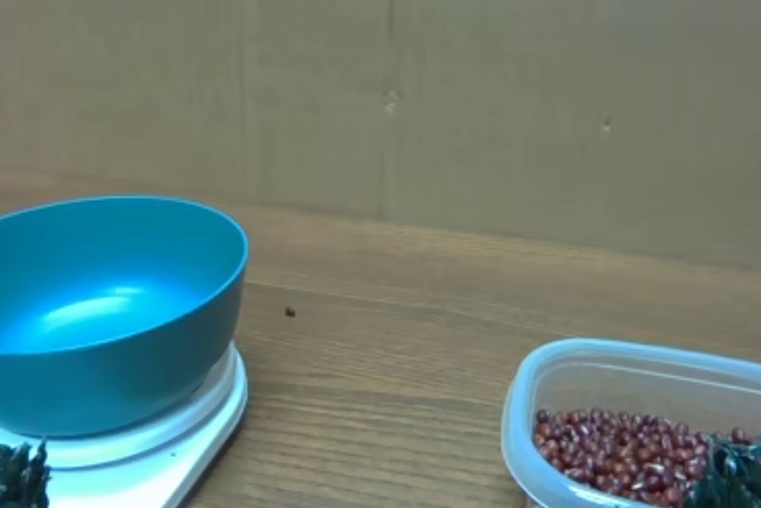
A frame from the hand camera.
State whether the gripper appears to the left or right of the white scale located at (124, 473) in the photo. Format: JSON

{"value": "right"}

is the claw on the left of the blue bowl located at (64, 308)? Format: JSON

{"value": false}

